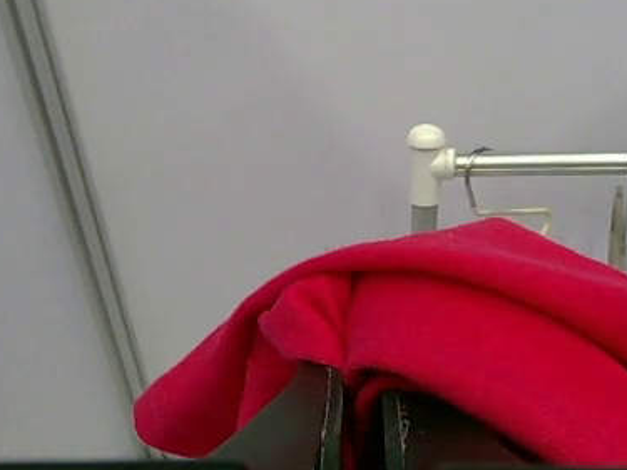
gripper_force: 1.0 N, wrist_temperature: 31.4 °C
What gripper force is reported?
The reported gripper force is 1.0 N.
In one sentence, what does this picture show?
It shows a gripper holding a piece of red cloth in front of a metal clothes rail and a pale grey background.
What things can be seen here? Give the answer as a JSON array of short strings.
["red fabric", "gripper fingers", "metal rail", "white post fitting", "hanger", "pale grey wall or panel"]
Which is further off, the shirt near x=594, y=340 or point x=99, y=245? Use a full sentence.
Of the pair the shirt near x=594, y=340 and point x=99, y=245, the one farther out is point x=99, y=245.
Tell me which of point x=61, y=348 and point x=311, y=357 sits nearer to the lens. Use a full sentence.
Out of point x=61, y=348 and point x=311, y=357, closest to the camera is point x=311, y=357.
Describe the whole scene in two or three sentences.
A gripper at the bottom of the view is holding a bunched-up piece of red fabric. Behind it is a metal rail with a white plastic end fitting and a hanger hooked over it. The background is a plain pale grey wall or panel with a darker strip running down the left side.
